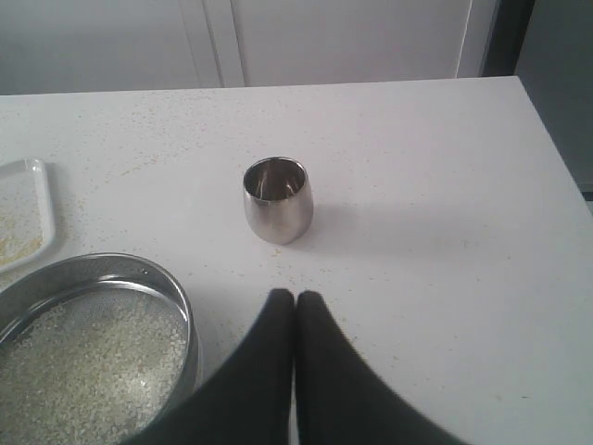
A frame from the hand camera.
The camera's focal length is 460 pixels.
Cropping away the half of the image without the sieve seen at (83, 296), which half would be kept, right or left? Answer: Left.
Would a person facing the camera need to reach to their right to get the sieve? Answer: Yes.
